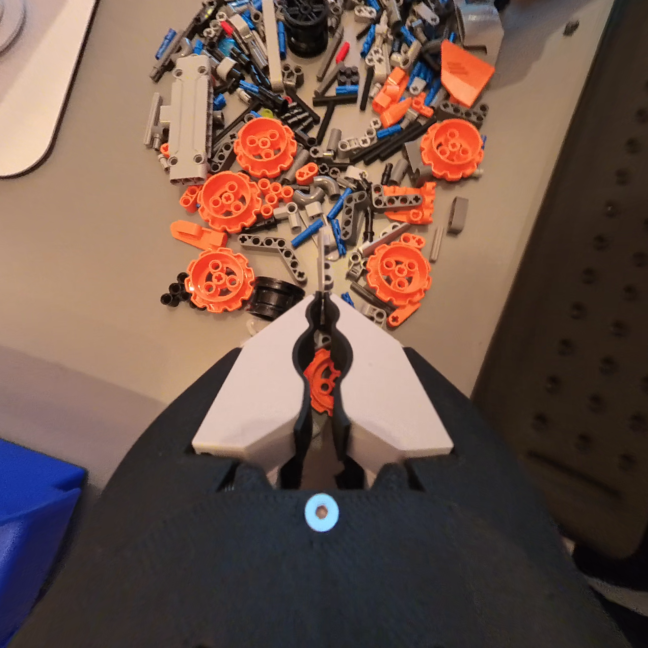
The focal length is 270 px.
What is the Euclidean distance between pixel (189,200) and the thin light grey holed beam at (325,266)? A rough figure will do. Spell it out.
Ten centimetres.
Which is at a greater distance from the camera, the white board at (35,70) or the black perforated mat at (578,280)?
The white board.
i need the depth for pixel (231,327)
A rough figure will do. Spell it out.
Seventeen centimetres.
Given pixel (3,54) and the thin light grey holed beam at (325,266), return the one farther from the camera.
Pixel (3,54).
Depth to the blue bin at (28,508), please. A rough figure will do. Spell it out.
Eleven centimetres.
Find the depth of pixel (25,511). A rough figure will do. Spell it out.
Eleven centimetres.
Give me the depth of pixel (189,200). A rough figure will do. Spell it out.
Eighteen centimetres.
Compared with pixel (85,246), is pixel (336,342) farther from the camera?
Nope.
